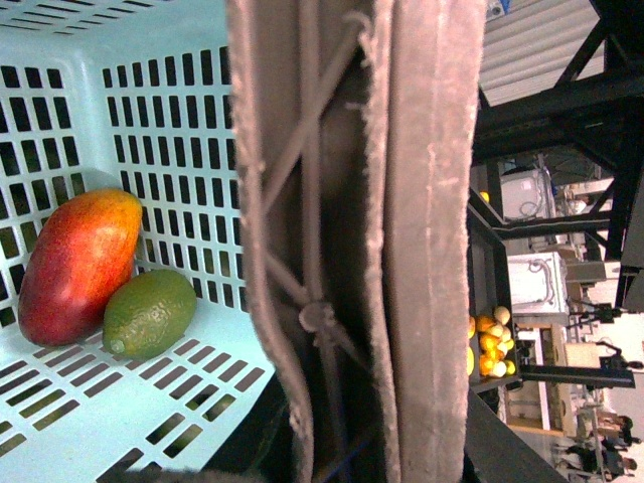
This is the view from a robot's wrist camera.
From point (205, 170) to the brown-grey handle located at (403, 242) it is twenty-four centimetres.
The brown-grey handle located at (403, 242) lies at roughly eight centimetres from the camera.
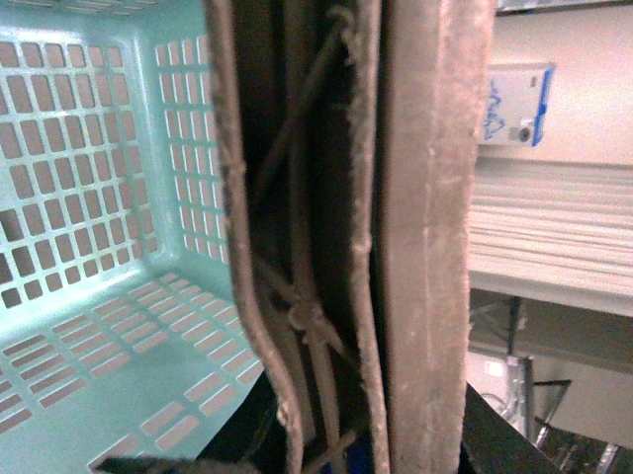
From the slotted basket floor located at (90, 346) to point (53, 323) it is four centimetres.
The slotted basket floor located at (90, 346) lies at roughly twenty-nine centimetres from the camera.
